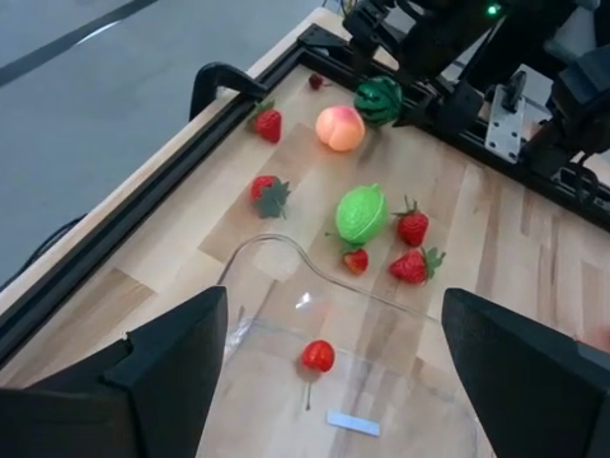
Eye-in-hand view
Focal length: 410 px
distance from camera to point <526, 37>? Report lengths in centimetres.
74.9 centimetres
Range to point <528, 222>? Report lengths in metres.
0.530 metres
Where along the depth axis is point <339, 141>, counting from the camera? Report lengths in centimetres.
47.6 centimetres
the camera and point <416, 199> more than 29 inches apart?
no
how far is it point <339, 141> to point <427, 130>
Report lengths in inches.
6.7 inches
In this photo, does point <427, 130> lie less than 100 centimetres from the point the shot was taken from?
yes
